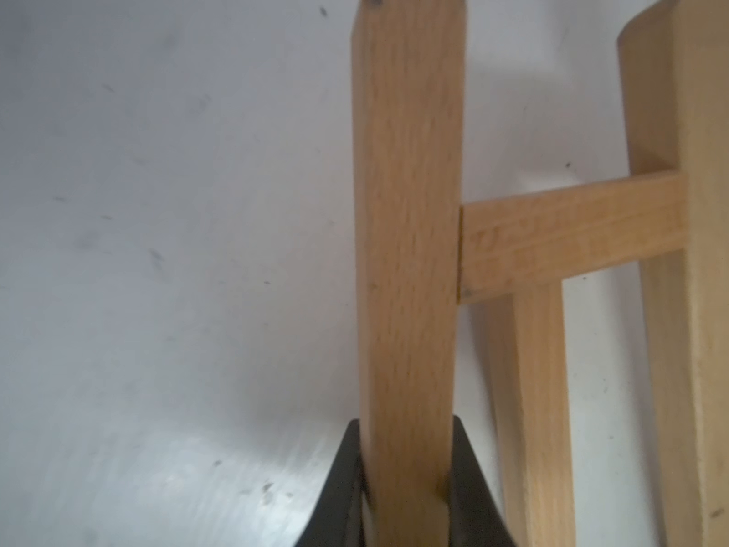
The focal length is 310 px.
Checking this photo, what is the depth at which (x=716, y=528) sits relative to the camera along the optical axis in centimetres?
9.4

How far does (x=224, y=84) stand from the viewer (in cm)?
10.0

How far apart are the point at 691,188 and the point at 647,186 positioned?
16mm

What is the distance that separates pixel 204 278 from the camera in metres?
0.101

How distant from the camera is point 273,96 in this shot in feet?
0.338

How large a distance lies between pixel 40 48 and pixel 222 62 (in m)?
0.052

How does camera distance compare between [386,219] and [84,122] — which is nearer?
[386,219]

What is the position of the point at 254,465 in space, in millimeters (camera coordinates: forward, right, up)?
(103, -37, -61)

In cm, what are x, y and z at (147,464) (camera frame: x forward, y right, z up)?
(9.8, -6.9, -5.7)

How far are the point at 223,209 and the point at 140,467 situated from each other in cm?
8.1

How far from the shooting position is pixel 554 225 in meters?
0.072

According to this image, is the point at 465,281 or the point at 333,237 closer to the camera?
the point at 465,281

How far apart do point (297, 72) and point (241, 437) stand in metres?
0.116

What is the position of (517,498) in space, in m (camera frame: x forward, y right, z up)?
(0.106, 0.054, -0.075)

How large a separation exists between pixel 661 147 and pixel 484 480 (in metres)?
0.095

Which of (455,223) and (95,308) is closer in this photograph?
(455,223)

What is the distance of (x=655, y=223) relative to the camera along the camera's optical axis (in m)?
0.079

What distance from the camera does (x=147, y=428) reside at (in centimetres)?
9.8

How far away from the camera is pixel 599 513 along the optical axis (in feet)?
0.410

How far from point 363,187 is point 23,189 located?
0.352 ft

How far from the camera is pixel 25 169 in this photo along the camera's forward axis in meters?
0.094
